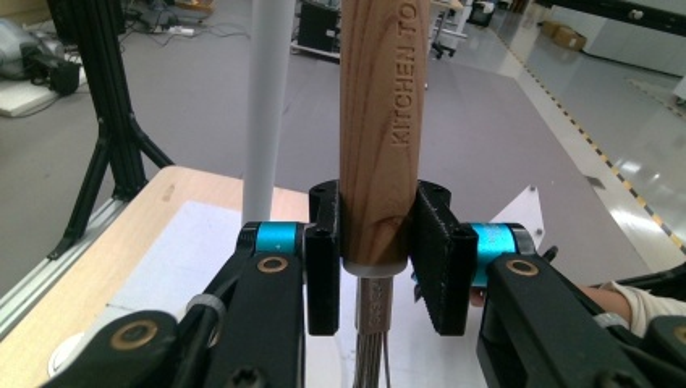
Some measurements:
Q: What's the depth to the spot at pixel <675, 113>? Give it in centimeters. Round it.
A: 406 cm
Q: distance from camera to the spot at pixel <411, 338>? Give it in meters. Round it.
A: 0.45 m
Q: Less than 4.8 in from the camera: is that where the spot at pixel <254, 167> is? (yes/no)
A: no
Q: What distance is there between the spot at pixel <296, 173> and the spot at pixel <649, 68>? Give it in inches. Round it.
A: 236 in
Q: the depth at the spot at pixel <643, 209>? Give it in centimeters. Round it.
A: 212 cm
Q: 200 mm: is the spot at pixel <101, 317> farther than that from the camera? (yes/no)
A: yes
